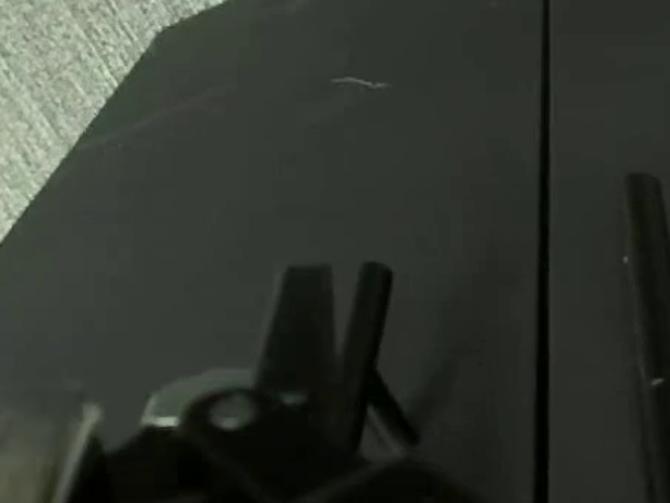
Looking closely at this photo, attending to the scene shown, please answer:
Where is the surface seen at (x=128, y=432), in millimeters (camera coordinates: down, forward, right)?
(62, 388, -70)

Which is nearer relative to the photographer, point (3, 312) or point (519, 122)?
point (519, 122)

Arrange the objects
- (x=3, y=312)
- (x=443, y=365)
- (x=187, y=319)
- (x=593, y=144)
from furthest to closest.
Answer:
(x=3, y=312) → (x=187, y=319) → (x=593, y=144) → (x=443, y=365)

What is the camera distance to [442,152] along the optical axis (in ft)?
1.486

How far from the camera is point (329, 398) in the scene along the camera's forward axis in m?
0.131

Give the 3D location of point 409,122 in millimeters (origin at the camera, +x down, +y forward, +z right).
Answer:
(-58, 487, 34)

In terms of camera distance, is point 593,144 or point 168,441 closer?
point 168,441

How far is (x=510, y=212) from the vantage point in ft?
1.270

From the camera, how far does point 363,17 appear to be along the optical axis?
63.7 cm

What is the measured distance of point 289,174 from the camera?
50.6cm

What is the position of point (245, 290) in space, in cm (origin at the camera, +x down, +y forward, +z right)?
(1.5, 43.6, -3.5)

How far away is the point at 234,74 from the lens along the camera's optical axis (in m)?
0.655

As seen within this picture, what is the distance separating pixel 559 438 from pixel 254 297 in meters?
0.174

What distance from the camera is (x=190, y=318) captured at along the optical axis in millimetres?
440

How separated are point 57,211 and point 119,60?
0.396 metres

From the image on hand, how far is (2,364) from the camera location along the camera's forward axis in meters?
0.486

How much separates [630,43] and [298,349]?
35.7 centimetres

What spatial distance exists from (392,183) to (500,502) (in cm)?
20.0

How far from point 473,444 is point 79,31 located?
76.7 cm

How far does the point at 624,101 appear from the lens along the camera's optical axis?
16.21 inches

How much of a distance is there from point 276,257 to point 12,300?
6.49 inches

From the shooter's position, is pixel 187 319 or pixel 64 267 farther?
pixel 64 267

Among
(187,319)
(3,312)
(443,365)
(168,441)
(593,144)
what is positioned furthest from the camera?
(3,312)
